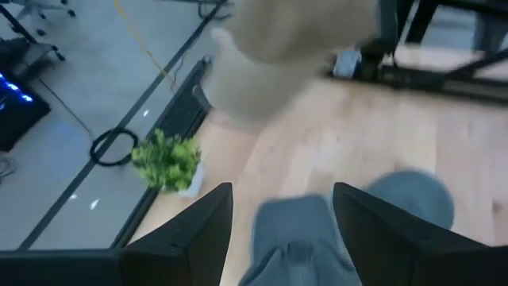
> Project the fingertip-to-potted plant vector onto the approach axis: how long is it (centimetres)? Tell me briefly.
Looks like 31.6 centimetres.
> Relative to the hand, does the potted plant fall on the left or right? Tell me briefly.
The answer is left.
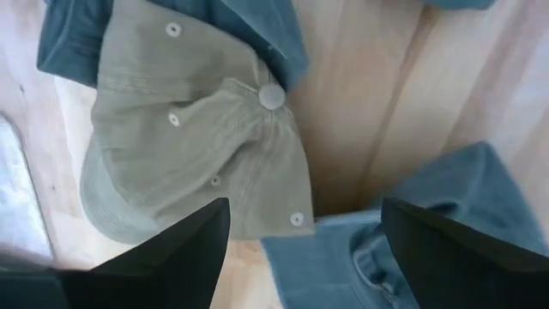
> Project the fingertip-to-blue hat at column 446, row 197 vector onto the approach axis: how long is it (centimetres)? Tell me briefly.
Looks like 4.2 centimetres.
> Relative to the hand, does the blue hat at column 446, row 197 fall on the left or right? Tell me briefly.
The answer is right.
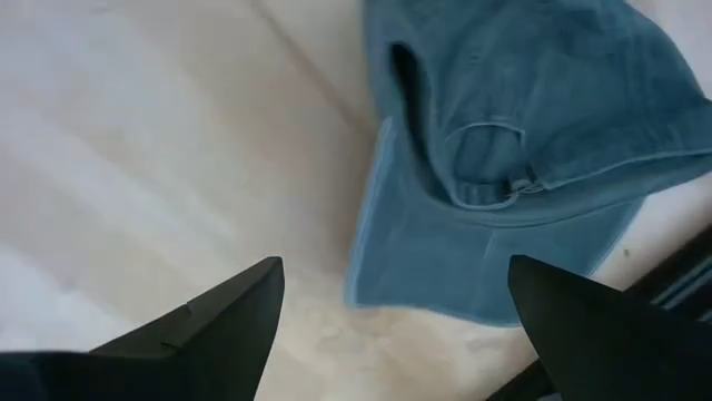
> Project the fingertip-to-hat at column 523, row 167 vector onto the approach axis: how long is it (centimetres)? Tell me briefly.
Looks like 12.5 centimetres.
> Relative to the hand, does the hat at column 523, row 167 fall on the left or right? Tell me briefly.
The answer is right.
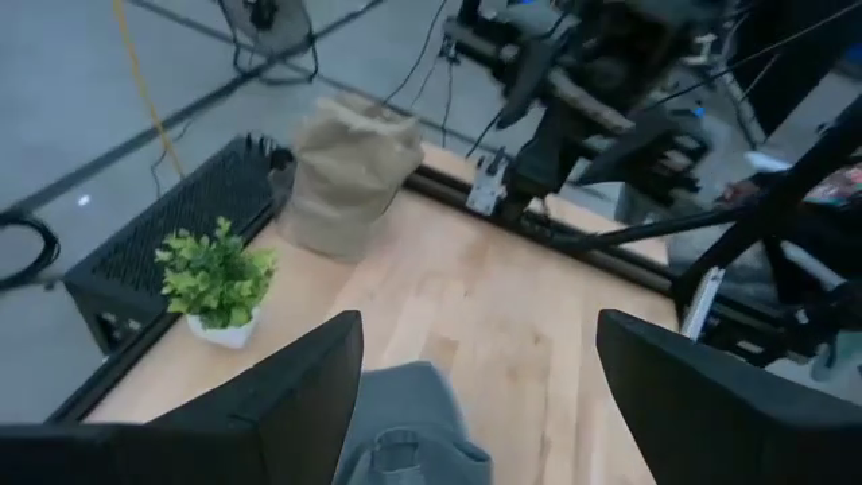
> Project the fingertip-to-grey hat at column 406, row 438 vector onto the approach axis: how long is it (centimetres)? Tell me briefly.
Looks like 29.9 centimetres.
> Relative to the hand, does the grey hat at column 406, row 438 fall on the left or right? Tell me briefly.
The answer is left.
